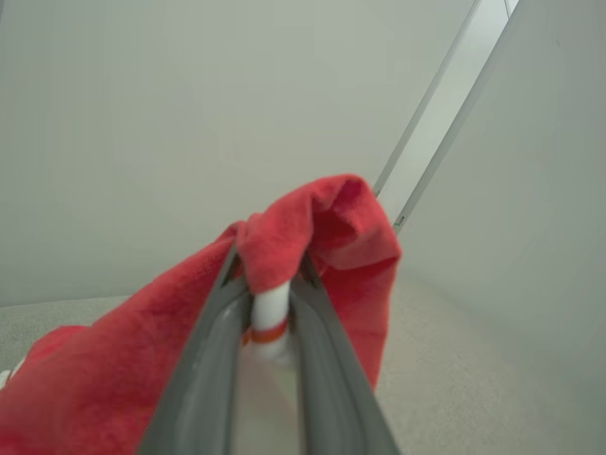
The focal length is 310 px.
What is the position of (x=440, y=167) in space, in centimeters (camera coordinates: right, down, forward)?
(44.0, -19.5, 103.8)

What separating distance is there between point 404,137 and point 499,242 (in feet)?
1.518

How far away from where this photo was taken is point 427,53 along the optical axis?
96.7 centimetres

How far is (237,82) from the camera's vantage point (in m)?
0.574

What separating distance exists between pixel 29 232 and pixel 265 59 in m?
0.517

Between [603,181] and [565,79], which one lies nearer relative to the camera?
[603,181]

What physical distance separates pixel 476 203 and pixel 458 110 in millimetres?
314

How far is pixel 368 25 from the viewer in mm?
733

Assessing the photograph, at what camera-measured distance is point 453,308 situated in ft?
2.468

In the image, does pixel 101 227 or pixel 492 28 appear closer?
pixel 101 227

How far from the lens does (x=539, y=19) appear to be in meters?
0.850

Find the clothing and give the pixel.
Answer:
(122, 366)

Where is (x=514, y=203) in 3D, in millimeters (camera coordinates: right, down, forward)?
(557, -64, 859)

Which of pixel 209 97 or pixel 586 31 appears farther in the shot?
pixel 586 31

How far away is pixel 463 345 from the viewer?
1.901 feet

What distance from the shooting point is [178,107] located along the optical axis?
518 mm

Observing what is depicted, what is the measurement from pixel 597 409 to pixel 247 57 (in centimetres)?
97.5

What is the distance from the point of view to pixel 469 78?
3.299 ft
